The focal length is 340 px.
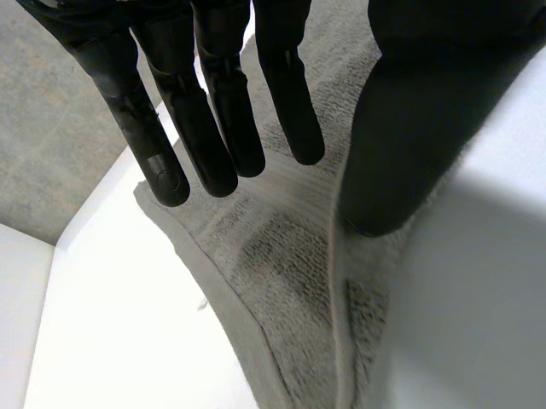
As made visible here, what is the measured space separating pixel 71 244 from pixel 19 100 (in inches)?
10.58

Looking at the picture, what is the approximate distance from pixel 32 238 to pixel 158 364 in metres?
0.56

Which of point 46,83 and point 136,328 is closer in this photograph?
point 136,328

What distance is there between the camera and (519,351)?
12.8cm

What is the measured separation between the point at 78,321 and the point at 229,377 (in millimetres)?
273

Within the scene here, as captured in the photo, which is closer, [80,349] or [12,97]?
[80,349]

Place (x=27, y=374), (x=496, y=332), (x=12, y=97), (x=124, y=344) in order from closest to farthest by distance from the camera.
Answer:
1. (x=496, y=332)
2. (x=124, y=344)
3. (x=27, y=374)
4. (x=12, y=97)

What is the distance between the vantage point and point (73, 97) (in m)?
0.62

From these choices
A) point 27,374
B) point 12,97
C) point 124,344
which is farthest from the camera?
point 12,97

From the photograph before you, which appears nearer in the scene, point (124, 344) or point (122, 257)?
point (124, 344)

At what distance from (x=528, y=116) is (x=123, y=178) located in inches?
22.79

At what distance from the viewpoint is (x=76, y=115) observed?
63.2 cm

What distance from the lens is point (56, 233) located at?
26.99 inches

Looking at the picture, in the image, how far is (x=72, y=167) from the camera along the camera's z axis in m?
0.66

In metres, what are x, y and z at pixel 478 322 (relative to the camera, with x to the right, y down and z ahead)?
(0.086, 0.049, 0.140)

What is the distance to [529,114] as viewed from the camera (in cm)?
17.1

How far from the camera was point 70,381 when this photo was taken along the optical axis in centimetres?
32.3

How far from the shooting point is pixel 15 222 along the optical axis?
25.62 inches

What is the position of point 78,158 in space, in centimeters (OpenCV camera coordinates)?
(-38.8, -9.6, 66.0)

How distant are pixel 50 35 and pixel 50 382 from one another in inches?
21.72

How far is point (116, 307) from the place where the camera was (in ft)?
1.13

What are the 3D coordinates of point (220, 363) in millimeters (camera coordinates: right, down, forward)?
(-34, 101, 215)

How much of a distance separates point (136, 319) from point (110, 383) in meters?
0.05
